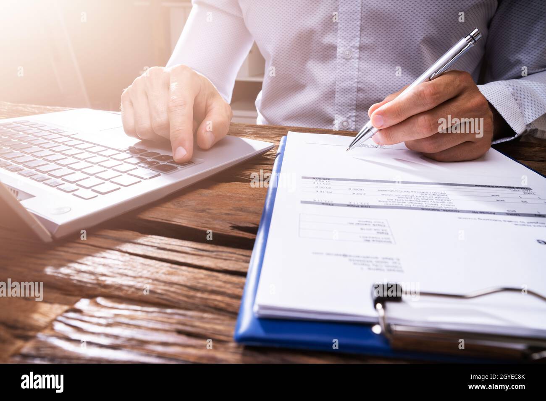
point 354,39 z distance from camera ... 42.4 centimetres
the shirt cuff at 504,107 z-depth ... 33.2 centimetres
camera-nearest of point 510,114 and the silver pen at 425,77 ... The silver pen at 425,77
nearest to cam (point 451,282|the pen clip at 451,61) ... Point 451,282
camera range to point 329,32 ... 43.2 centimetres
